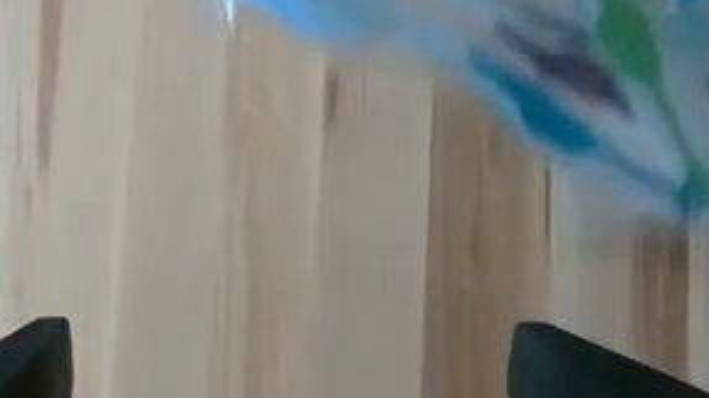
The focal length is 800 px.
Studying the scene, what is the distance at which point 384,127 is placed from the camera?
0.33 metres

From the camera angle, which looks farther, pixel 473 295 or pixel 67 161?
pixel 67 161

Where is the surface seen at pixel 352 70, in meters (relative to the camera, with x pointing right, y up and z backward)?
(-0.003, 0.053, -0.339)

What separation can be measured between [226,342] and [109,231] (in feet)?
0.26

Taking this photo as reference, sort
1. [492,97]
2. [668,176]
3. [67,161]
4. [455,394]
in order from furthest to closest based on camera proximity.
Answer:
[67,161] > [455,394] > [668,176] > [492,97]

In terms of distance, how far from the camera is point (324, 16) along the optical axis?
6.50 inches

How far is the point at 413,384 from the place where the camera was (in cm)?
31.1

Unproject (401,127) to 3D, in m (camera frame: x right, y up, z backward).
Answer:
(0.017, 0.028, -0.329)

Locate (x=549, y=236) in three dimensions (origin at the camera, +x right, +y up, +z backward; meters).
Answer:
(0.069, -0.014, -0.308)

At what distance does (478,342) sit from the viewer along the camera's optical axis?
0.31 m

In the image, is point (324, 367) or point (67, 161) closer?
point (324, 367)

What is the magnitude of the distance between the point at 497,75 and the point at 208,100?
0.19 m

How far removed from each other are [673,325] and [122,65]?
25.4 cm

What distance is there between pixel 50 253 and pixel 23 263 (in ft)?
0.05

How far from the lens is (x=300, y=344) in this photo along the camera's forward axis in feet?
1.07

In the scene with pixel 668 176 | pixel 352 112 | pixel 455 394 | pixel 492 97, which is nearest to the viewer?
pixel 492 97

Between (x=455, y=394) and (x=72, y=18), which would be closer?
(x=455, y=394)

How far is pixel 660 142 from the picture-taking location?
0.776ft

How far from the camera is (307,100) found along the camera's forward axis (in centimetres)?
34.1

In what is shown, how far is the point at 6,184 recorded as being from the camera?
375mm

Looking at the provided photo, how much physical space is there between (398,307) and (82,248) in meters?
0.15

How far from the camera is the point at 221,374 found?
0.33 m

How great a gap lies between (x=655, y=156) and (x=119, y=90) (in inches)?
9.25
